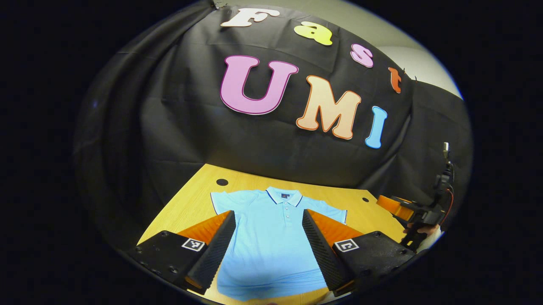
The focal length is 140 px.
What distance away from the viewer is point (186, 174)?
23.98 inches

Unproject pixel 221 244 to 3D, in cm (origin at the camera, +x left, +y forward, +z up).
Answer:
(4.5, 9.0, -8.9)

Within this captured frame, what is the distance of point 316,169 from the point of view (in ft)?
2.191

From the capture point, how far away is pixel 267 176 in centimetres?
68.1

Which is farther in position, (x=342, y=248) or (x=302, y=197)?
(x=302, y=197)

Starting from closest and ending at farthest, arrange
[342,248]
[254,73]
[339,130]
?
[342,248] < [254,73] < [339,130]

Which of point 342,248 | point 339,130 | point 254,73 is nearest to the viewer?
point 342,248

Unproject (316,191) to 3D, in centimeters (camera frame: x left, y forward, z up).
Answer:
(-22.5, 63.3, -20.4)

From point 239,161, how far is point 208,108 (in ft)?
1.049

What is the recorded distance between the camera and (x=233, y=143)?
0.599m

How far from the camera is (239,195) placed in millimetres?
483

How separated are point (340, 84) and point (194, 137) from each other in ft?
2.447

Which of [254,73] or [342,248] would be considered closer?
[342,248]

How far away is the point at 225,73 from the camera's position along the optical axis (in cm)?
45.0

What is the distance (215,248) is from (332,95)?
68.0cm

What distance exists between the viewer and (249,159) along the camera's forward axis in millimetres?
638

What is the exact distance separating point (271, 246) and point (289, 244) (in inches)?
1.97

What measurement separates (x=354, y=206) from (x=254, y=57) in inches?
35.65

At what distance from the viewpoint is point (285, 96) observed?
1.706 feet

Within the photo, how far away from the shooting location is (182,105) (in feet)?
1.570

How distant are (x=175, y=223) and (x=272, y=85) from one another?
646 mm

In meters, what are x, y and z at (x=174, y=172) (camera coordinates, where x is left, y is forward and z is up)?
(0.524, 0.592, -0.103)
